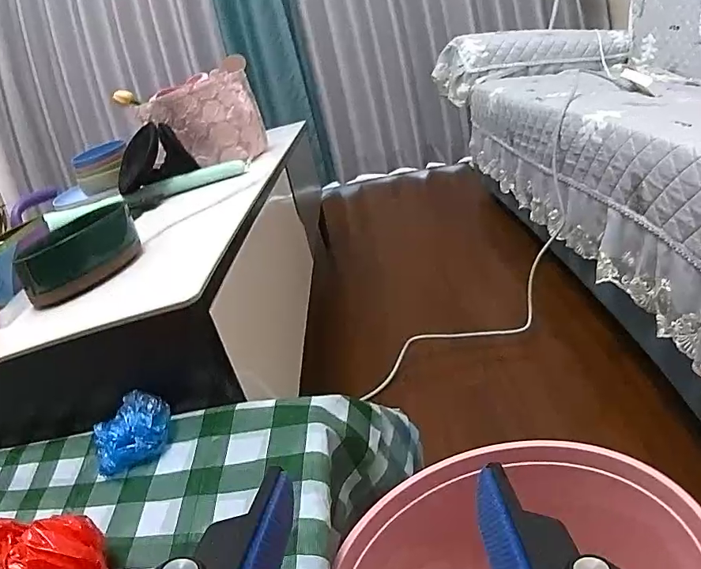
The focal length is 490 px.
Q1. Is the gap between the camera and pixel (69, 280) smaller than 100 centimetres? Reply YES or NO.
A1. YES.

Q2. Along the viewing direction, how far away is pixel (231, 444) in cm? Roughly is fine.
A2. 33 centimetres.

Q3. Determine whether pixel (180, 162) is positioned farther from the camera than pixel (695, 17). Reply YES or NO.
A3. NO.

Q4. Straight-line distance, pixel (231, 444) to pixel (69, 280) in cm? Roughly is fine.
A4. 24 centimetres.

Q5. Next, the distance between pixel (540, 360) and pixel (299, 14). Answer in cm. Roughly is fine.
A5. 179 centimetres.

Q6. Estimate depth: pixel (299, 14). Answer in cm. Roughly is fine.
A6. 188 centimetres.

